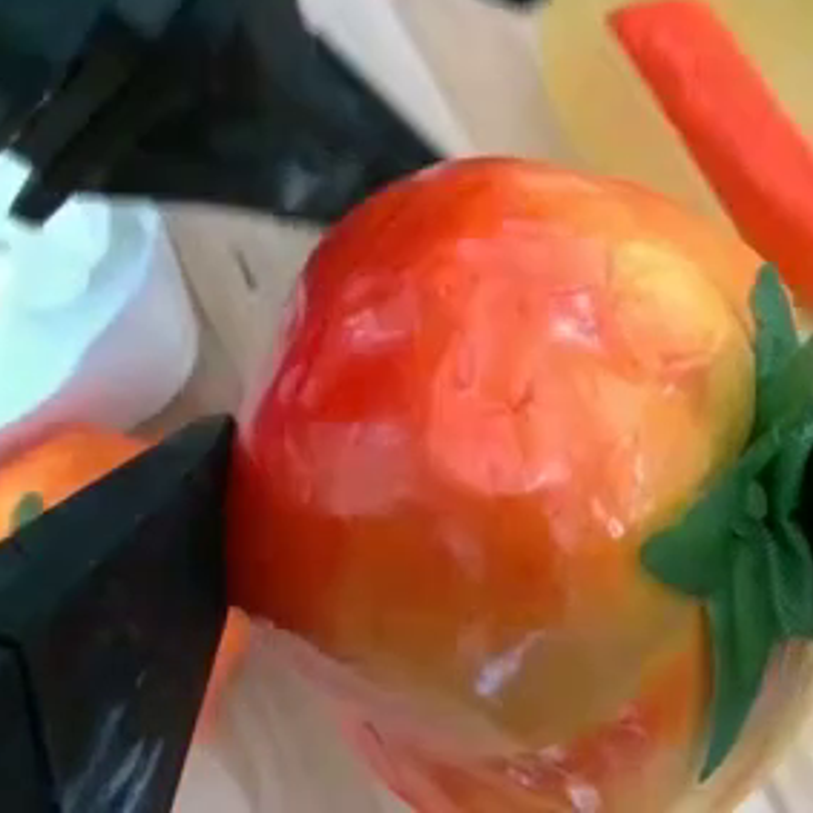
Q: Should the camera pan right to bring the orange-red pepper near <802, 222> to the centre of the shot?
A: Yes.
Q: Suppose the fruit near <504, 406> is dragged straight away from the orange-red pepper near <802, 222>. Which way does it move in the camera's view, left or right?
A: Left.
Q: If you pan a magnifier upward starting at the photo's bottom edge, which of the orange-red pepper near <802, 222> or the fruit near <504, 406> does it pass over first?
A: The fruit.
Q: Ranking the objects by how close they appear to the image's bottom edge, closest first, does the fruit near <504, 406> rank above the orange-red pepper near <802, 222>?
A: Yes.
